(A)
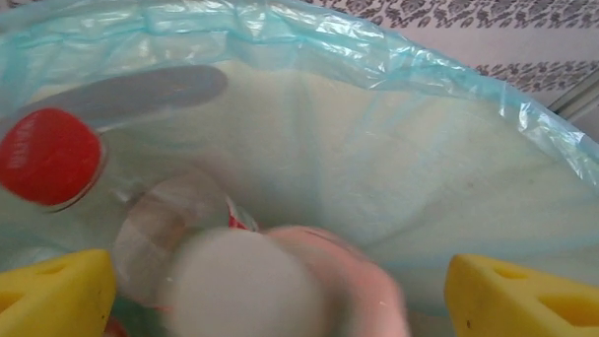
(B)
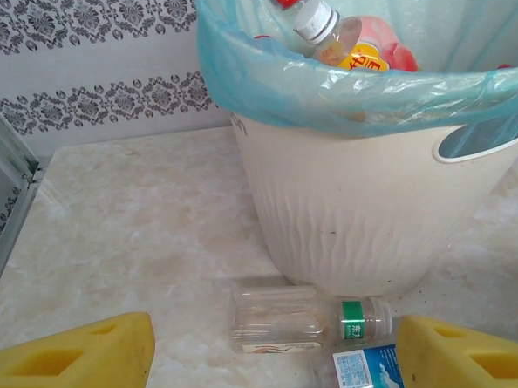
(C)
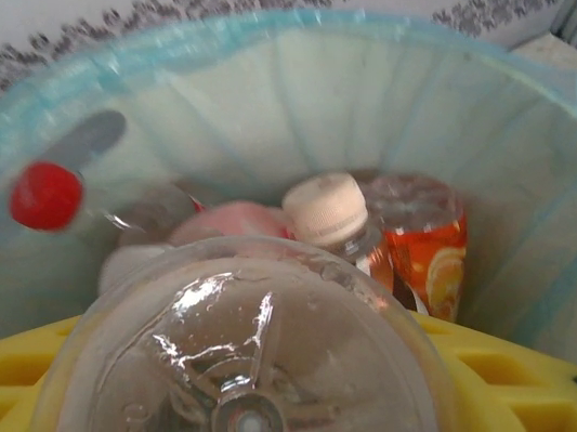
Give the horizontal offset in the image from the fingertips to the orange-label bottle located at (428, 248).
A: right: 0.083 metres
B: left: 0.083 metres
A
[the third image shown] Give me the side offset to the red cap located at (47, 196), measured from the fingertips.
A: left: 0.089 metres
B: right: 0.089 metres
A
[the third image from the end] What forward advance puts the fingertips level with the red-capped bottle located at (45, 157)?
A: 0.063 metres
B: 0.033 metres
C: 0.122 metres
B
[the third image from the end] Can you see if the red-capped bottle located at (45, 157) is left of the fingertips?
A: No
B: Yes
B
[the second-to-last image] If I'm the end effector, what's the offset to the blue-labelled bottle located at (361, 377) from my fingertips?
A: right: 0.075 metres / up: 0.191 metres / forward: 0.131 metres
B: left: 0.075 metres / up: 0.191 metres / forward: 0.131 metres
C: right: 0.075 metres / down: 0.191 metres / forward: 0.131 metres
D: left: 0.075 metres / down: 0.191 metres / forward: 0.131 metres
C
